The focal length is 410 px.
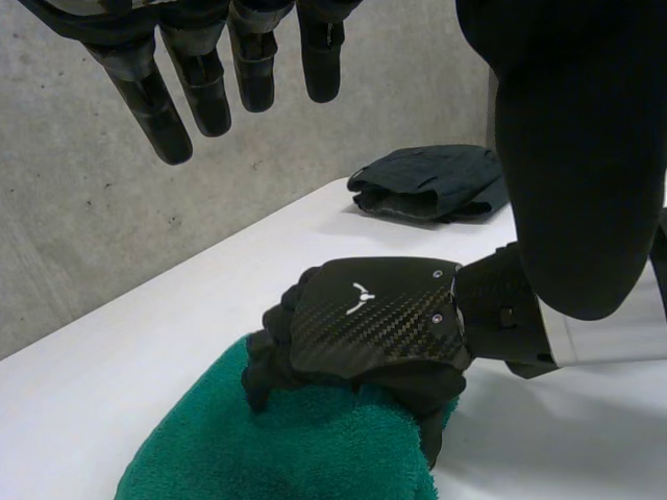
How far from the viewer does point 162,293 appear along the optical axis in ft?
2.049

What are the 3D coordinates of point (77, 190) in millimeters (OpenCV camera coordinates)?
(-381, -94, 602)

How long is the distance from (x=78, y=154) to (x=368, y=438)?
0.609m

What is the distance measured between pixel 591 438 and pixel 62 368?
0.545 metres

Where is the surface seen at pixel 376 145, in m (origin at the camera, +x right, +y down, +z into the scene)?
(0.116, -0.297, 1.123)

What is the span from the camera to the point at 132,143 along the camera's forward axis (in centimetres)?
65.2

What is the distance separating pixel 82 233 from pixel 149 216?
0.344ft

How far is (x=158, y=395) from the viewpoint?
39.4 centimetres

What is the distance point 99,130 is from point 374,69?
0.719 metres

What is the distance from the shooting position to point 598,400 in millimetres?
275

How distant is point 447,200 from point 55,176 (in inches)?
21.83

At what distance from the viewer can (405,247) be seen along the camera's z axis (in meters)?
0.558

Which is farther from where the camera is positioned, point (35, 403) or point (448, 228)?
point (448, 228)

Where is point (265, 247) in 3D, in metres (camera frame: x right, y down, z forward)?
(-0.118, -0.010, 0.696)

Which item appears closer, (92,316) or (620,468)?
(620,468)

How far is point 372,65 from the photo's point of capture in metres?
1.067

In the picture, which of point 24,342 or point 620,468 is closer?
point 620,468

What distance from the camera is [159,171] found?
2.265 feet

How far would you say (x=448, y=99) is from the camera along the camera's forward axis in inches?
54.64

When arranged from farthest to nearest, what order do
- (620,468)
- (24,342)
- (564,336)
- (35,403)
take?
(24,342)
(35,403)
(620,468)
(564,336)

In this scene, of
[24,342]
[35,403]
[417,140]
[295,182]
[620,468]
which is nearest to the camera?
[620,468]

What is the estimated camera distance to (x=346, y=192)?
0.876m

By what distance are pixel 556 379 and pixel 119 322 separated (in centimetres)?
53.7
